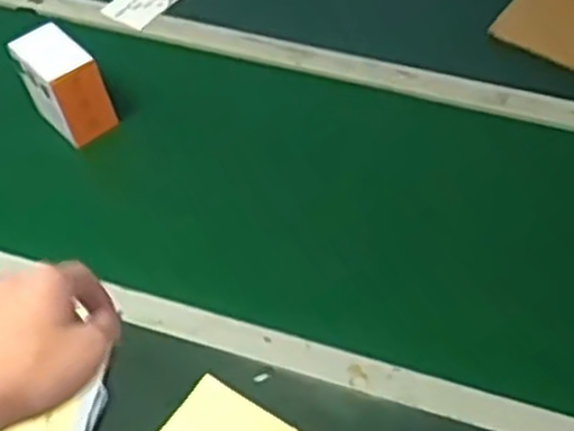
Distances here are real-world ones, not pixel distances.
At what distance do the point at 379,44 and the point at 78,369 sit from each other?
86.6cm

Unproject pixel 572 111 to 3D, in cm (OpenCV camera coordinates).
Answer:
(34.4, -12.4, 103.1)

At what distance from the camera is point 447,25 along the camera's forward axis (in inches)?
45.68

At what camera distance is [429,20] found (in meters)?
1.178

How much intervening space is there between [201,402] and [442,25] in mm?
607

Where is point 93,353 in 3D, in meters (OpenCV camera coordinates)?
(-0.094, 0.068, 0.431)

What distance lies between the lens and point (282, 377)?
87.2 cm

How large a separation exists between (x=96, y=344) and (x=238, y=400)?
448 mm

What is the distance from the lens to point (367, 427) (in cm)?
82.5

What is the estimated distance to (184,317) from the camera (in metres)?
0.932

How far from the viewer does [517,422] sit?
32.14 inches

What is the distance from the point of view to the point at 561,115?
40.82 inches

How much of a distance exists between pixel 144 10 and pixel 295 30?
0.696 ft

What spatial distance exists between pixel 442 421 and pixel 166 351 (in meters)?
0.294

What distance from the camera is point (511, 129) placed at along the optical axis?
43.27 inches

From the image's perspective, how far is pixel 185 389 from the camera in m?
0.880

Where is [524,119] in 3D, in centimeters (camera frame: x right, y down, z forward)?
(29.6, -11.9, 107.2)
